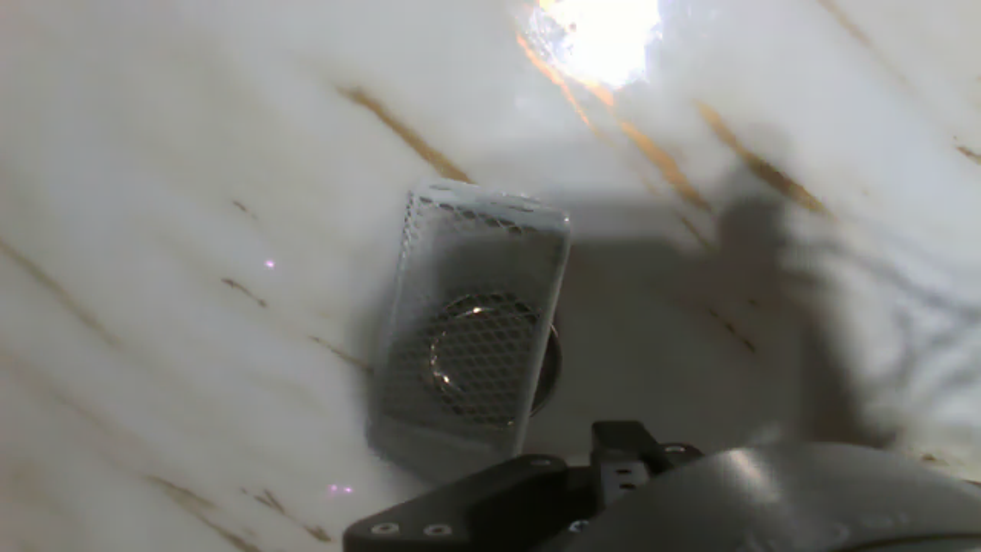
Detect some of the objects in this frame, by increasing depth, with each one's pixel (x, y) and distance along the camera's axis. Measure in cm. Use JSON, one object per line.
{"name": "gray mesh metal basket", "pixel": [468, 330], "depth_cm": 30.0}
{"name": "silver metal ring", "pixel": [475, 341], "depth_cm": 30.1}

